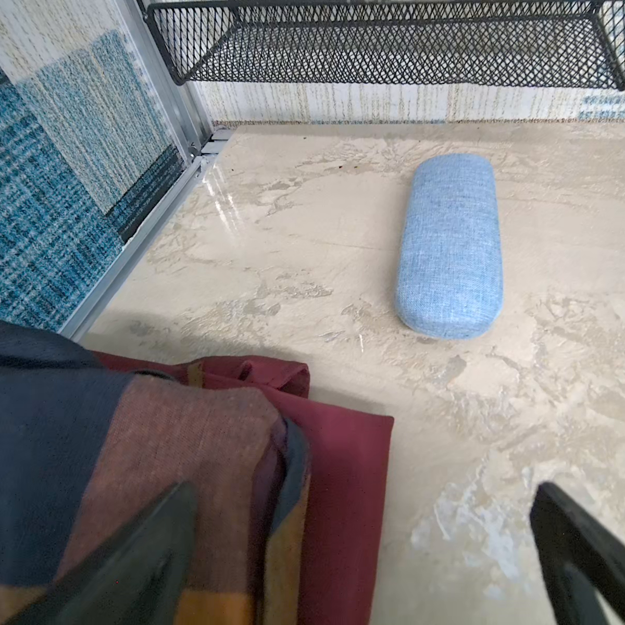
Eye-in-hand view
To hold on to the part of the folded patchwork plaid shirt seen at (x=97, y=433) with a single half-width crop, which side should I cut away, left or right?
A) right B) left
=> A
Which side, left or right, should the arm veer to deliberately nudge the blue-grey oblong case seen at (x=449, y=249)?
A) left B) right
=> B
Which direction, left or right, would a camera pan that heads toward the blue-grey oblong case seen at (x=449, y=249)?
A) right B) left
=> A
